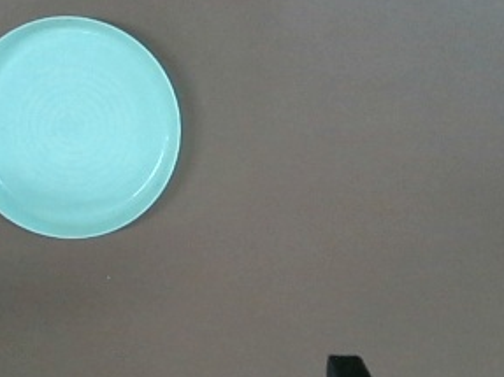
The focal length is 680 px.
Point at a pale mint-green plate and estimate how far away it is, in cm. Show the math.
Pixel: (72, 130)
Endpoints: (69, 16), (69, 239)
Apparent size = 239 - 16 = 223 px
Real size ≈ 18.7 cm
Distance from the camera = focal length × real size / apparent size = 680 × 18.7 / 223 = 57.0 cm
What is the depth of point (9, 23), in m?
0.567
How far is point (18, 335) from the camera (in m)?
0.599
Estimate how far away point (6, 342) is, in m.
0.600
